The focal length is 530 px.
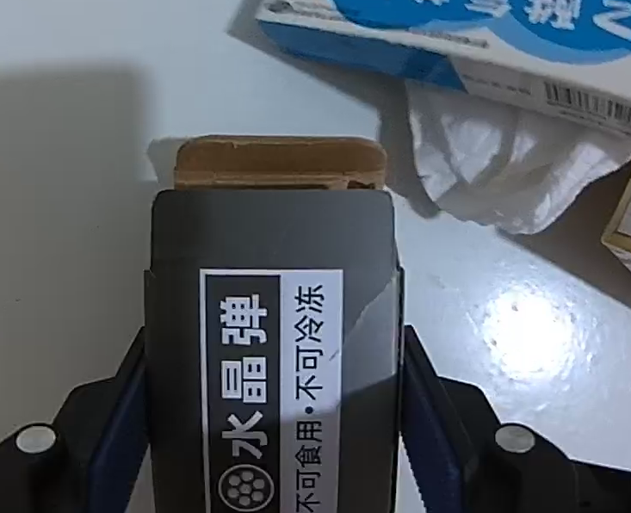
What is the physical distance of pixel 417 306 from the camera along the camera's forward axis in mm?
134

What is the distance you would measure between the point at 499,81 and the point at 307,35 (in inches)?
1.80

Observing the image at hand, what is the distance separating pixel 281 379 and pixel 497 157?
0.207ft

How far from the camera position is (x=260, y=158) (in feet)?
0.351

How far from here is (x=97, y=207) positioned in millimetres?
127

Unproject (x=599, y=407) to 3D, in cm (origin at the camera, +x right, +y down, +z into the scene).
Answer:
(8.6, 4.7, 14.0)

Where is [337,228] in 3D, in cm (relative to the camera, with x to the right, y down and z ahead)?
(0.4, -0.5, 10.0)

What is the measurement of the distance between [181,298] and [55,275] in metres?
0.051

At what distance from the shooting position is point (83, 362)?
0.127m

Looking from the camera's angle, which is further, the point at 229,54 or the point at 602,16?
the point at 229,54

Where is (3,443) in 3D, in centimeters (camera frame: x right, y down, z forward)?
(-5.0, 3.2, 7.2)

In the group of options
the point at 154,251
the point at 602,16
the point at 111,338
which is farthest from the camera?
the point at 111,338

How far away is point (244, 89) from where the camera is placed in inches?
5.10

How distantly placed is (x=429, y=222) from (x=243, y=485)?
3.07 inches

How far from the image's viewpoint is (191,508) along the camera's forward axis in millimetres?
100

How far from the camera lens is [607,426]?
0.140 meters

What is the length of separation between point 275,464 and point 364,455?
1.8cm

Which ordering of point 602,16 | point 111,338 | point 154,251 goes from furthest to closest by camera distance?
point 111,338
point 154,251
point 602,16

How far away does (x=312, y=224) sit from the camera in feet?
0.326

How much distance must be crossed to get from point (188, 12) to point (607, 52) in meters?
0.104

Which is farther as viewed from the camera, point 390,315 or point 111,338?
point 111,338

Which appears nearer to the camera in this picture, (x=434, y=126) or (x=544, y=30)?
(x=544, y=30)

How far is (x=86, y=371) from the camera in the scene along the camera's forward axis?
12.7 centimetres
